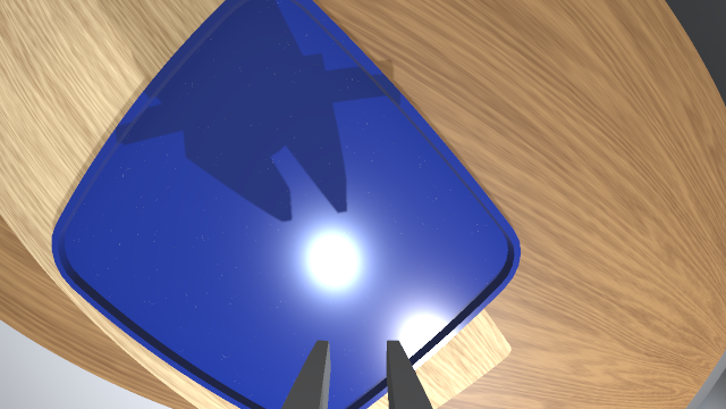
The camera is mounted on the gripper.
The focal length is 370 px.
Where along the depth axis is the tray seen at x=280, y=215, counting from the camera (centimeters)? approximately 23.0 cm
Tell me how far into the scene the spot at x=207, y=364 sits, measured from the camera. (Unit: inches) approximately 9.9 in
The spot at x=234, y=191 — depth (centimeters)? approximately 22.0 cm
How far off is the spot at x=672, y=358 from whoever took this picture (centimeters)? approximately 42.5 cm
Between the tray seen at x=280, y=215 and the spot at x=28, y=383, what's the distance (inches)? approximately 60.5 in
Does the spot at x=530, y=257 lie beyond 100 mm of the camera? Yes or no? yes
